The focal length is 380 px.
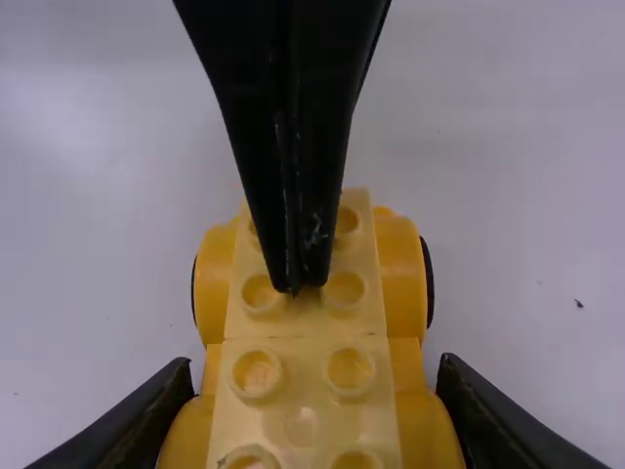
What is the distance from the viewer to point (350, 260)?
0.08 meters

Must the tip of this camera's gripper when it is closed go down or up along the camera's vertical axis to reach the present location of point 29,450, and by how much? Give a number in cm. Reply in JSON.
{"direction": "down", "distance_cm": 2.1}

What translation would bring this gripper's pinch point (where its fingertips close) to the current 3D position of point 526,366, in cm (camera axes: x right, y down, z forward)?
(5.7, 0.0, 0.8)

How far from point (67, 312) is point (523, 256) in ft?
0.49

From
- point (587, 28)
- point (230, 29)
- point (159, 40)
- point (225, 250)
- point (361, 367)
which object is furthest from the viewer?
point (159, 40)

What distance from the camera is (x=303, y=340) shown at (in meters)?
0.07

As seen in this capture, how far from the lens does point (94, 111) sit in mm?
189

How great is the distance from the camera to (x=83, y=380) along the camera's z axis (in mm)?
110

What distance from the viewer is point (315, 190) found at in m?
0.06

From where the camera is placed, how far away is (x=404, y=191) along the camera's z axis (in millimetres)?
143

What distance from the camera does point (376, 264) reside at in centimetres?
8.3

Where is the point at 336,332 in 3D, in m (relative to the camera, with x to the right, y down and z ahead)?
(0.004, 0.018, 0.075)

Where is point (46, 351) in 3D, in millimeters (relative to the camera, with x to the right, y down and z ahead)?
(-82, 34, 116)

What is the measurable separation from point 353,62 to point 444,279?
0.08m

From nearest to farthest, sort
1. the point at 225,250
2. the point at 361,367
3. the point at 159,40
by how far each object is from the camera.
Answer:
the point at 361,367
the point at 225,250
the point at 159,40

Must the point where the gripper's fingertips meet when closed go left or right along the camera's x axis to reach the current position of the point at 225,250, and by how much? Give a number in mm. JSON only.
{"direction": "left", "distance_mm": 23}

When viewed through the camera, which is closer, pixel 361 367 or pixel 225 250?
pixel 361 367

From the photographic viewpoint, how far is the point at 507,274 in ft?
0.39

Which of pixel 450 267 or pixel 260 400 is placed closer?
pixel 260 400

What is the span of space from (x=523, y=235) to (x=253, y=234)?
0.305 ft

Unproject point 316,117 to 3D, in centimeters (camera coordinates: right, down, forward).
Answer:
(0.0, -1.8, 5.7)

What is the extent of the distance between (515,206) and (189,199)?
120 mm

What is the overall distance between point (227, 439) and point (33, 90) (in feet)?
0.74

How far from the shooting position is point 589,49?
0.19 m

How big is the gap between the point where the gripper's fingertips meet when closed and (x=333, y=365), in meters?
0.03

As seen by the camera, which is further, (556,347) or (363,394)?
(556,347)
